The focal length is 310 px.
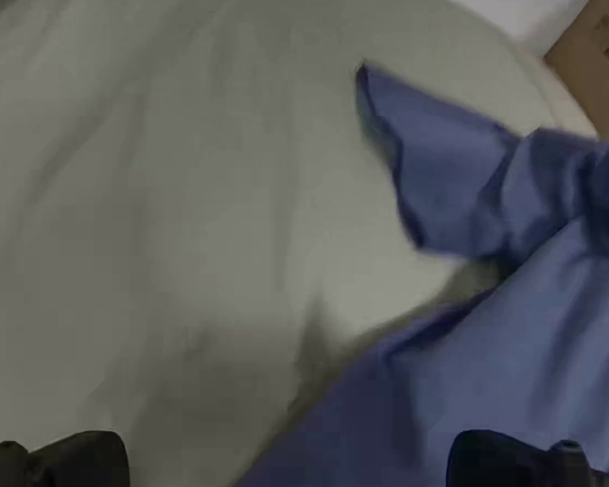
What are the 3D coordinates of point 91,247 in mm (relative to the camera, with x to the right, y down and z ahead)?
(-93, -1, 117)

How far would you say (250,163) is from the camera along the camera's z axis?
0.159 meters

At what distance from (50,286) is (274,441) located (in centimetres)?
11.4

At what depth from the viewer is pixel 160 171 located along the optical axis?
14.4cm

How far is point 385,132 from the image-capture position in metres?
0.197

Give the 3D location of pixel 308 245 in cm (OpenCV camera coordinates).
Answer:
(0.2, 0.1, 14.3)

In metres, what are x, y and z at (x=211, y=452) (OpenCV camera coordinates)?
(-0.033, 0.074, 0.091)

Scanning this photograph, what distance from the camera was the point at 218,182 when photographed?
0.487ft

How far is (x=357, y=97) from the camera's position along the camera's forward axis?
0.214m

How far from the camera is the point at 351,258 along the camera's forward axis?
145 millimetres

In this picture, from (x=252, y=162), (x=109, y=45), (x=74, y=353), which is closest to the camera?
(x=74, y=353)

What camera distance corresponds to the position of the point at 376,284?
0.142 meters

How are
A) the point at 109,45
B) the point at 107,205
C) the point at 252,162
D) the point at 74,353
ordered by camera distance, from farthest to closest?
the point at 109,45 → the point at 252,162 → the point at 107,205 → the point at 74,353

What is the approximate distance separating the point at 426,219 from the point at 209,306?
125mm

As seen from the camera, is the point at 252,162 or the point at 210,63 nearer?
the point at 252,162

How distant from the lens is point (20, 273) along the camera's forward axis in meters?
0.102

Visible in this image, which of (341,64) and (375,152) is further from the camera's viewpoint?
(341,64)

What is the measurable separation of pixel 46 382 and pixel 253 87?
7.95 inches

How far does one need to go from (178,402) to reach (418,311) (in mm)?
114

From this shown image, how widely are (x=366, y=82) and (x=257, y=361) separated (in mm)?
213

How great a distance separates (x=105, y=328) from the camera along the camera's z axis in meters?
0.103

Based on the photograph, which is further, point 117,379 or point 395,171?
point 395,171

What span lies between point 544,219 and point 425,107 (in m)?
0.130
